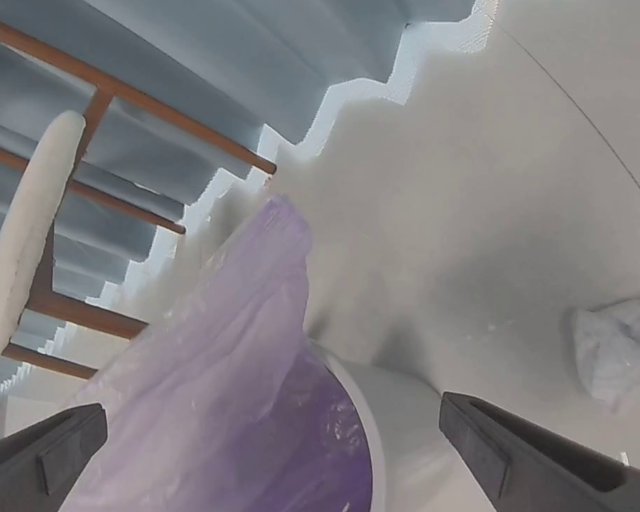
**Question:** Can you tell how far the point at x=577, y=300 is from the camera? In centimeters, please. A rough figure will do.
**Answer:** The z-distance from the camera to the point at x=577, y=300 is 37 centimeters.

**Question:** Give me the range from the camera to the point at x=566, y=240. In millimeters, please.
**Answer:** Looking through the camera, the point at x=566, y=240 is about 396 millimeters away.

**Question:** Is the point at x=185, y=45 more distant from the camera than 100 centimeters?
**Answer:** no

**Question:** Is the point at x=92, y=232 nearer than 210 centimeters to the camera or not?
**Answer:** yes

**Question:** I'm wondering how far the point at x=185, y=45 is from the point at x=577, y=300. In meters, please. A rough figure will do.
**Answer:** Between the point at x=577, y=300 and the point at x=185, y=45, the distance is 0.64 meters.

